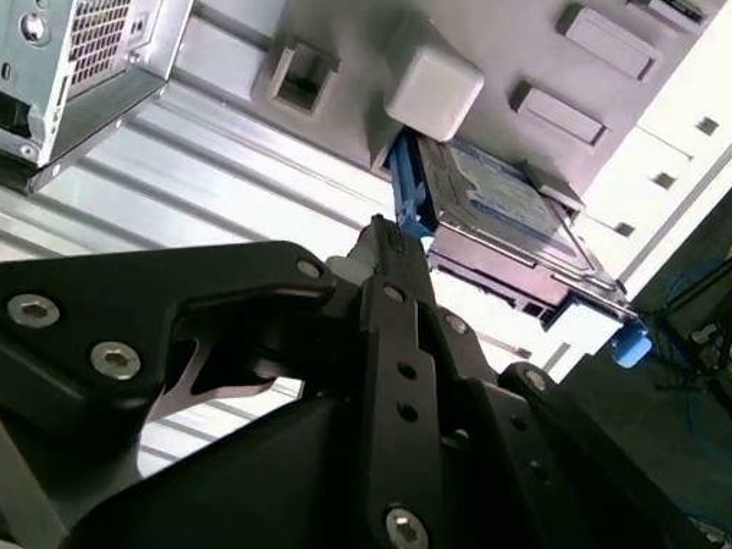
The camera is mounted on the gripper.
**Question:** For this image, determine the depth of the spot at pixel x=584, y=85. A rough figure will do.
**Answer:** 34 centimeters

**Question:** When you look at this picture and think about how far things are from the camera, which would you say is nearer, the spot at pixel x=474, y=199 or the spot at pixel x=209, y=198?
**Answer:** The spot at pixel x=474, y=199

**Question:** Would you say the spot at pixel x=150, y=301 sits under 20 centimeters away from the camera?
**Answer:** Yes

